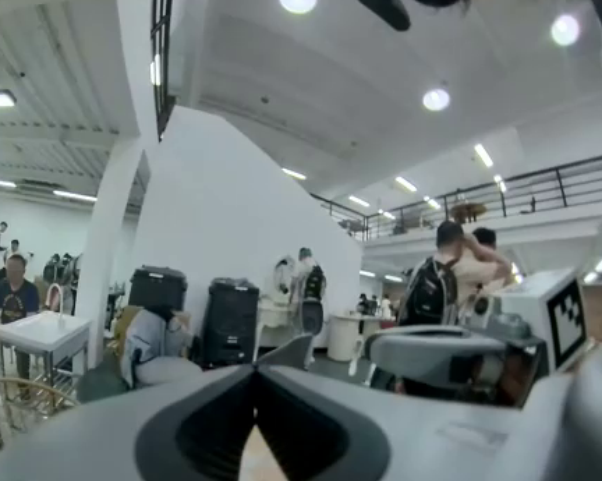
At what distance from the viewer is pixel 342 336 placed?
10.748 ft

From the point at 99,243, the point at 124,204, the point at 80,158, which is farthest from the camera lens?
the point at 80,158

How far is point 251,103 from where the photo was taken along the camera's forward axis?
5.600 meters

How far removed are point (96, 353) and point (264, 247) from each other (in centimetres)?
253.0

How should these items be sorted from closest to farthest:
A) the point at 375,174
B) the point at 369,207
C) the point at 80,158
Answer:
1. the point at 80,158
2. the point at 375,174
3. the point at 369,207

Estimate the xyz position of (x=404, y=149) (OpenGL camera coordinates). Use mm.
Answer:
(3451, 2941, -6622)

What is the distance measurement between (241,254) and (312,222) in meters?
1.454

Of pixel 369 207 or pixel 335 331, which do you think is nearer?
pixel 335 331

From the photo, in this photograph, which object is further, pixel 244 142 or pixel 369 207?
pixel 369 207

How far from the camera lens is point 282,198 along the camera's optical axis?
11.432 feet

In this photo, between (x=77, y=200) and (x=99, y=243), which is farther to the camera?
(x=77, y=200)

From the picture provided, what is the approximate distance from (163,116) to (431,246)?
235.38 inches

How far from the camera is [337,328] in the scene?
131.11 inches

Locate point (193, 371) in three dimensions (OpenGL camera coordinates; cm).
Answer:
(-64.8, -83.1, -104.2)

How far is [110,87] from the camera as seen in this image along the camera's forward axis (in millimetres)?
993

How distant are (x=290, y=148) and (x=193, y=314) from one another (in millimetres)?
6687

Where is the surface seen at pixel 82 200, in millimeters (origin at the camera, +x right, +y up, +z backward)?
(-4902, 1112, -3190)

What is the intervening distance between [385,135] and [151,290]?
728.7cm

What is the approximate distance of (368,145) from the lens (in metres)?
6.891

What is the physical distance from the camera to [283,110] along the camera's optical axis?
5.841 m

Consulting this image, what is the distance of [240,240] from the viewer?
9.661 ft

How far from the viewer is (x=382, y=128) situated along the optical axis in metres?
6.066

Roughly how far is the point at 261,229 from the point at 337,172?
611.7 centimetres
